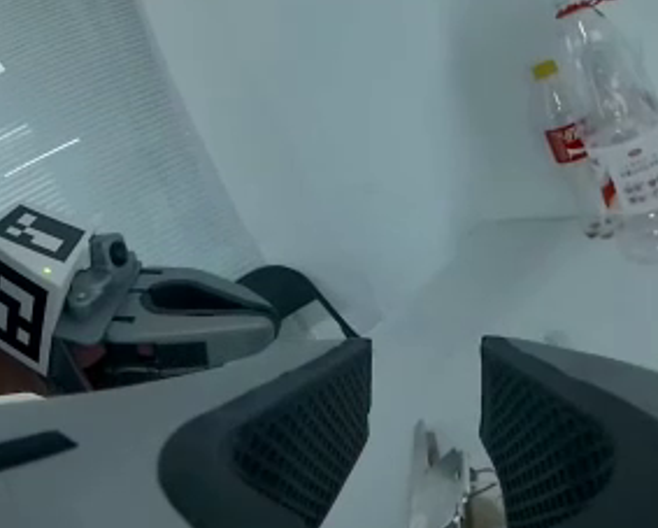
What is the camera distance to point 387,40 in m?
0.50

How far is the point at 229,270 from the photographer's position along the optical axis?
1232 mm

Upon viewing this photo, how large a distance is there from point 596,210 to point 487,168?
0.19m

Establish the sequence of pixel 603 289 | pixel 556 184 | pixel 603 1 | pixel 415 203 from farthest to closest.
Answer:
pixel 415 203, pixel 556 184, pixel 603 289, pixel 603 1

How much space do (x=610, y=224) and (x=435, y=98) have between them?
0.33 metres

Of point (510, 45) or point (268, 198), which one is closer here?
point (510, 45)

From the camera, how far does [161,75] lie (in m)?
1.06

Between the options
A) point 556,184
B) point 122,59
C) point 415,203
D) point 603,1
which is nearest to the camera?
point 603,1

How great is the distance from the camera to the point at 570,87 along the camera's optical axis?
293mm

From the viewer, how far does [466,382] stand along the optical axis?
1.077 feet

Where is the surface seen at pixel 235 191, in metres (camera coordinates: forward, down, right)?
(1.193, -0.231, -0.317)

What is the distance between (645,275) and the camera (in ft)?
0.89

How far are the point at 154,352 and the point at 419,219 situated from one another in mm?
571

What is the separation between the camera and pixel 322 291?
118.9 cm

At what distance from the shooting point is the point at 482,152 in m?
0.48

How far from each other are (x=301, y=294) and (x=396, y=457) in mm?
890

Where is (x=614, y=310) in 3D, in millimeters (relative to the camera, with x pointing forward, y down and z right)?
(269, 60, 262)

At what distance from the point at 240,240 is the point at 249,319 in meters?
1.03

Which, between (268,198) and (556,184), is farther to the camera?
(268,198)

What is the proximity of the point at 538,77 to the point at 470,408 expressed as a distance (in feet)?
1.19

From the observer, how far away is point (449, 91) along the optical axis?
1.518ft

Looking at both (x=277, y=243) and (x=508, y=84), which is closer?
(x=508, y=84)

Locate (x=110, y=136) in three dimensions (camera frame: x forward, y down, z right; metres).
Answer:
(1.045, -0.361, -0.715)
